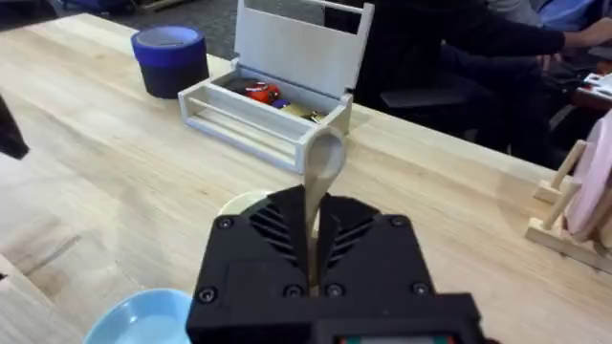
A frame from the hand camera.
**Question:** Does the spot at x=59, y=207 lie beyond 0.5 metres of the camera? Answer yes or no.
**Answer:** no

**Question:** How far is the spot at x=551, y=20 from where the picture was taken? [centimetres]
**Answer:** About 143.8 centimetres.

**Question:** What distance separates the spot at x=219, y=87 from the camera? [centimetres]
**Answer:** That's 44.5 centimetres.

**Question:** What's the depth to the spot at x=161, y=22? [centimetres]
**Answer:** 344.2 centimetres or so.

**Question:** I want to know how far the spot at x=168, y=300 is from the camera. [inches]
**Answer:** I'd estimate 10.0 inches.

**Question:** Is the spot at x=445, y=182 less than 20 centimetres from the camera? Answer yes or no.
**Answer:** no

